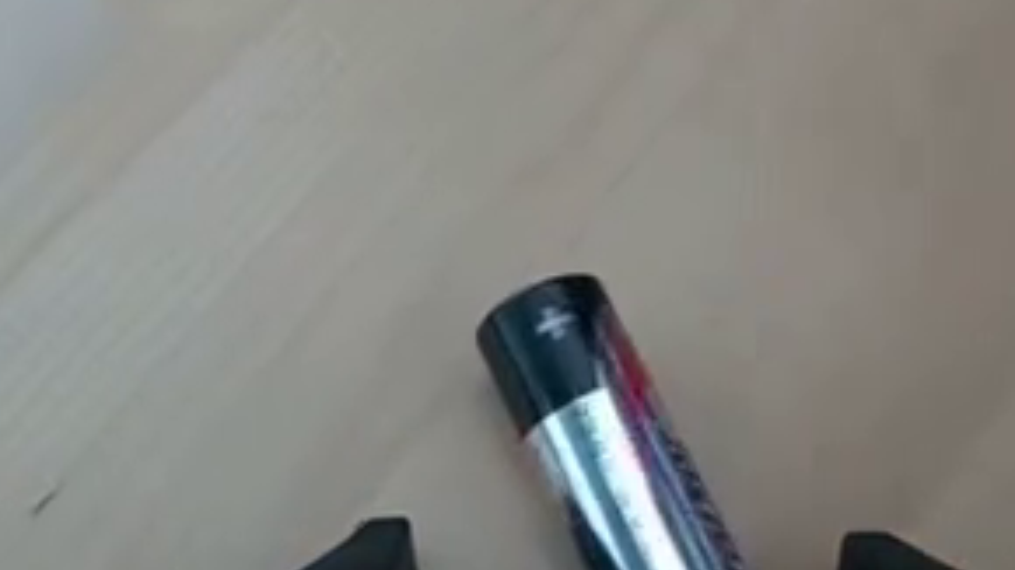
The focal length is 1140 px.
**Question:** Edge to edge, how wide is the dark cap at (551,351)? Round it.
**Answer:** Approximately 1 cm.

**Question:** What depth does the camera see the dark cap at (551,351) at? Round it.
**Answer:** Approximately 10 cm.

